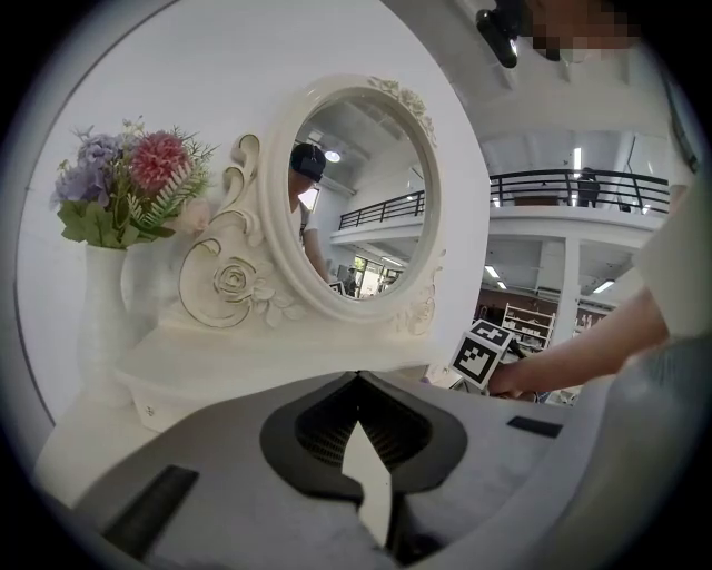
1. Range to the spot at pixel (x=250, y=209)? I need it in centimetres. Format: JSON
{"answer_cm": 22.0}
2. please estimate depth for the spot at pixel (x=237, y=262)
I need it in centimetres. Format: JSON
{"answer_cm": 21.8}
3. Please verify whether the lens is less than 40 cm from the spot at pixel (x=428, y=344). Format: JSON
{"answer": false}
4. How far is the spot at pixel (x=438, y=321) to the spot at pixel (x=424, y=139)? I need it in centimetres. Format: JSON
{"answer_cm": 65.9}
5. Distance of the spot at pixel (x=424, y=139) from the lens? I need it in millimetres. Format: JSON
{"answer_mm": 427}
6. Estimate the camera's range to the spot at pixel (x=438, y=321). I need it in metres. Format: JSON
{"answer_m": 0.616}
